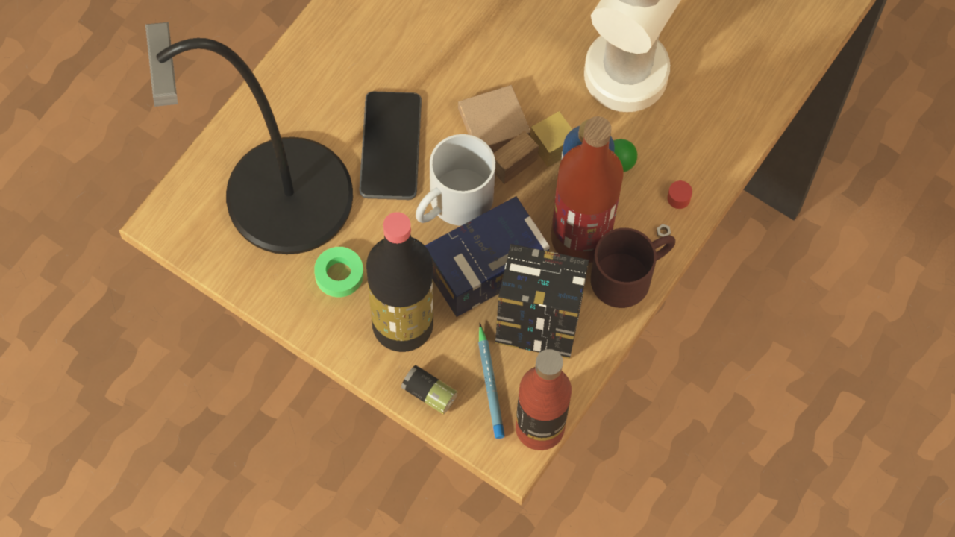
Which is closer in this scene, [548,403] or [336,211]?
[548,403]

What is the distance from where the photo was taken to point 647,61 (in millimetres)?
2437

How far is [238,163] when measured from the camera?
2.453 meters

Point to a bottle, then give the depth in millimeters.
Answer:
(586,192), 2243 millimeters

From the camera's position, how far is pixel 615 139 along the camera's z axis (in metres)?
2.456

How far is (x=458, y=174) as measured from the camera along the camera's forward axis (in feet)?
8.085

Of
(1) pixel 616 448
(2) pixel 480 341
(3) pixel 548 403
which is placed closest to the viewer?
(3) pixel 548 403

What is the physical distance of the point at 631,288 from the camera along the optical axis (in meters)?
2.343

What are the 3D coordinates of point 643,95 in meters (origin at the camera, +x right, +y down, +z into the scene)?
(0.212, -0.222, 2.477)

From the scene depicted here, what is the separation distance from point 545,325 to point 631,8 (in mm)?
391

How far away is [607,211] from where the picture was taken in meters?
2.293

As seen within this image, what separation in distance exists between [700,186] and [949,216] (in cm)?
95.6

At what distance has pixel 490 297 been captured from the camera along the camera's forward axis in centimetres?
239.9

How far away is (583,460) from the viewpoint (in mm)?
3099

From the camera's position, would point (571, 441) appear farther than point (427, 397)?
Yes

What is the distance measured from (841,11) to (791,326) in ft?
2.501

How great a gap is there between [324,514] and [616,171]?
1.037 m

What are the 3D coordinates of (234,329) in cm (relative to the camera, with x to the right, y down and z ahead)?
(-39.8, 10.0, 317.6)
